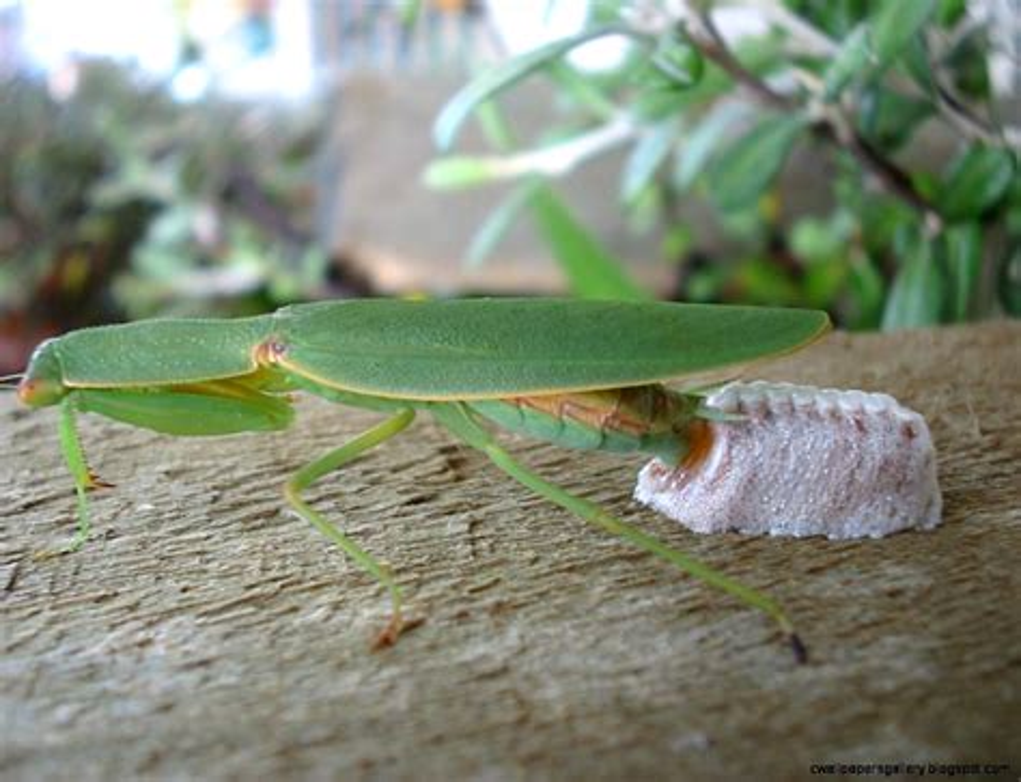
I'd like the real length of the praying mantis at pixel (x=431, y=378), please. That's around 4.2 centimetres.
Tell me how long the white egg case at pixel (x=802, y=466) is, end to end. Looks like 1.6 centimetres.
What's the white egg case at pixel (x=802, y=466)'s width? Just about 0.8 centimetres.
